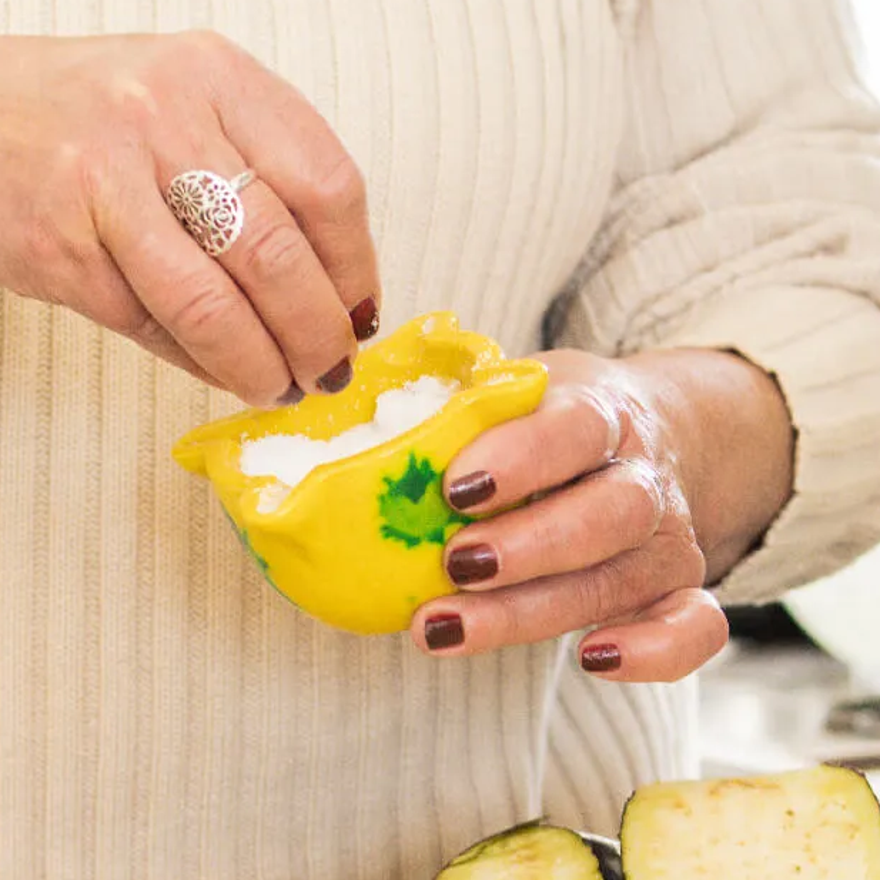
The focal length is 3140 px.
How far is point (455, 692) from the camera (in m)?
1.121
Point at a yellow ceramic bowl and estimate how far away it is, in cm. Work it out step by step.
Position in the image: (372, 489)
Opposite edges: (265, 578), (497, 347)
Size in the image = sqrt((497 - 265)^2 + (578 - 347)^2) = 327 px
Actual size ≈ 9.0 cm
Distance = focal length * actual size / size in the image = 3140 * 9.0 / 327 = 86.4 cm
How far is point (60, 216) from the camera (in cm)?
83.8
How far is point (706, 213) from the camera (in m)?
1.145
